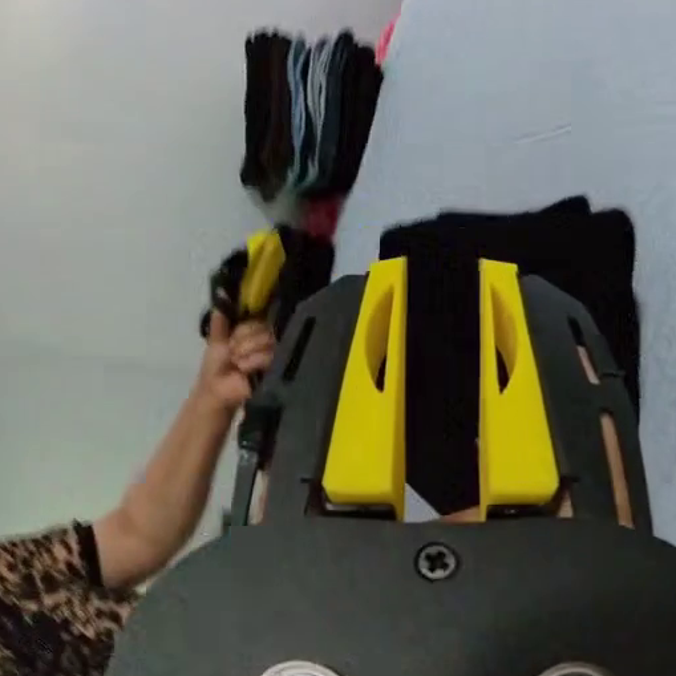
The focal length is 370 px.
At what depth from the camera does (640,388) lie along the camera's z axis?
0.596 feet

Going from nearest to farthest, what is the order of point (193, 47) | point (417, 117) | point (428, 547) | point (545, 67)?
point (428, 547)
point (545, 67)
point (417, 117)
point (193, 47)

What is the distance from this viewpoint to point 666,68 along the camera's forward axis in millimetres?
141

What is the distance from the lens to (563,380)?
0.070m

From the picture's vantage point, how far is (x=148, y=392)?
3.001ft

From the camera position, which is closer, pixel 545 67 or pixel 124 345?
pixel 545 67

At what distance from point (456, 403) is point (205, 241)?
76.8cm

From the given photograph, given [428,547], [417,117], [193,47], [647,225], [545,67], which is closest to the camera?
[428,547]

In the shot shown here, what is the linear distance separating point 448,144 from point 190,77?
2.527 ft

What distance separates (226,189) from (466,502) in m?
0.860

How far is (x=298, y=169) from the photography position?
2.089 ft

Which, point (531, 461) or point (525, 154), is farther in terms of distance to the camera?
point (525, 154)

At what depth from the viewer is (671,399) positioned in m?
0.164

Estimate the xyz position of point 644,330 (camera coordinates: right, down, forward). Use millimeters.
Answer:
(192, 1, 180)

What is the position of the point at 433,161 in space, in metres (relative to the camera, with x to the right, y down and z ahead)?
(0.113, -0.222, 0.420)

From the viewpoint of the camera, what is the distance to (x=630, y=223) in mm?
185

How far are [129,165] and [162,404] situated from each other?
580 millimetres

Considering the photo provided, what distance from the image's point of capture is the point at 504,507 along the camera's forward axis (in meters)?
0.060

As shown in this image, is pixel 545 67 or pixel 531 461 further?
pixel 545 67

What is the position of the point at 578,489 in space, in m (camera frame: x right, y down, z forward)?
(0.041, 0.030, 0.055)

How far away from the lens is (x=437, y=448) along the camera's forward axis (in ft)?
1.176

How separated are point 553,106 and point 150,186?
2.891 ft

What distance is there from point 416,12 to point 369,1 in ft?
1.724
